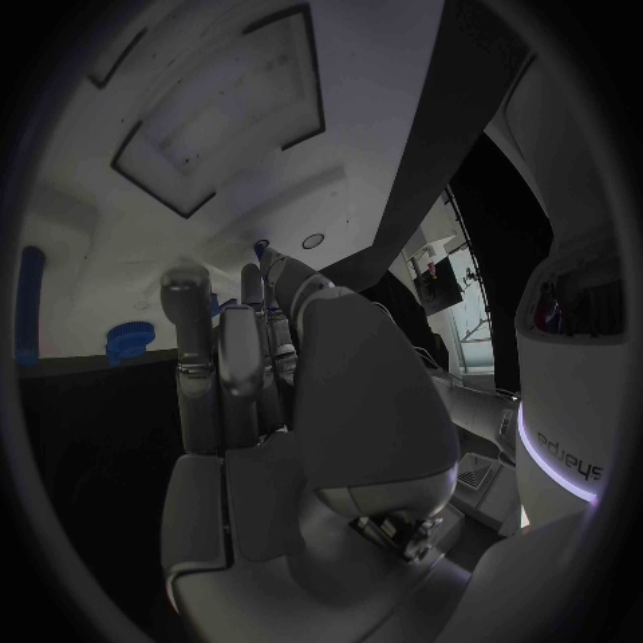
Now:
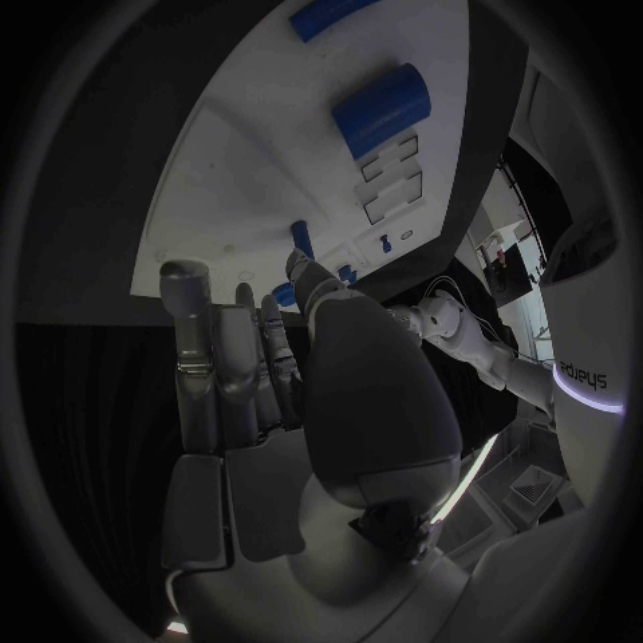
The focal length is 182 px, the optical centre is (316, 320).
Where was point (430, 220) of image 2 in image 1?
[357, 217]
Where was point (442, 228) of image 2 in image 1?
[375, 238]
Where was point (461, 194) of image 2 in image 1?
[415, 178]
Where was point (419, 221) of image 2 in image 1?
[336, 217]
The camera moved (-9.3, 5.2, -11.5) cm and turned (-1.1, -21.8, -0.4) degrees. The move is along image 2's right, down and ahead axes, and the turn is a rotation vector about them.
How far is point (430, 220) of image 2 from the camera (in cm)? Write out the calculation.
In image 1: (357, 217)
Lens distortion: too large to triangulate
Depth by eye ≈ 24.9 cm
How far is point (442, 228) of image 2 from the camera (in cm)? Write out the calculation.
In image 1: (375, 238)
Lens distortion: too large to triangulate
Depth by eye ≈ 29.1 cm
